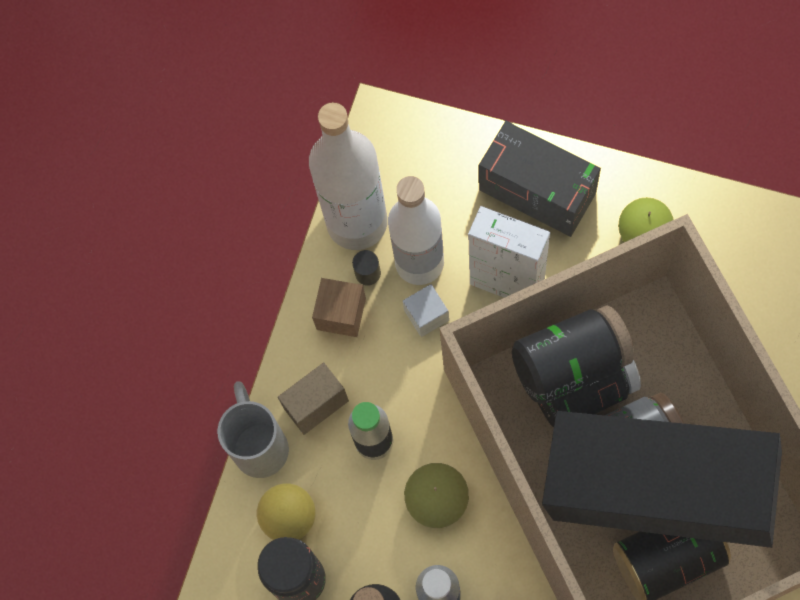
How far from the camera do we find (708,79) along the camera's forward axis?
99.17 inches

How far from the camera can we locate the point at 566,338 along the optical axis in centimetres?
157.3

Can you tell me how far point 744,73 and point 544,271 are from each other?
97.4 cm

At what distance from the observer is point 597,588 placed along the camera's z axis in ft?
5.410

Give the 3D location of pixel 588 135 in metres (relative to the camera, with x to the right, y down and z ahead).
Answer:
(0.321, -0.280, 2.499)

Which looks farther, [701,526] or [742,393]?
[742,393]

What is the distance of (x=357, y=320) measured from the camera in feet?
5.694

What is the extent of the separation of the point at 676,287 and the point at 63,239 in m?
1.177

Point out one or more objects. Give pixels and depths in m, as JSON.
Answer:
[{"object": "jar", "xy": [291, 570], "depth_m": 1.551}]

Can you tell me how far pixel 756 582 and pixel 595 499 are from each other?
25.5 centimetres

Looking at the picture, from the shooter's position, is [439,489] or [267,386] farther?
[267,386]

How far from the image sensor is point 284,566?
155.3 centimetres

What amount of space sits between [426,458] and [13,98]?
1.248 meters

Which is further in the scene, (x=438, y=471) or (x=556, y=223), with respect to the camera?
(x=556, y=223)

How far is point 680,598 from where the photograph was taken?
64.59 inches

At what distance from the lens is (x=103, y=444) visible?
2377 millimetres

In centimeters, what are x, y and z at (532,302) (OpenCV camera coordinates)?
(14.5, 0.3, 161.1)

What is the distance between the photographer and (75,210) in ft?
8.230
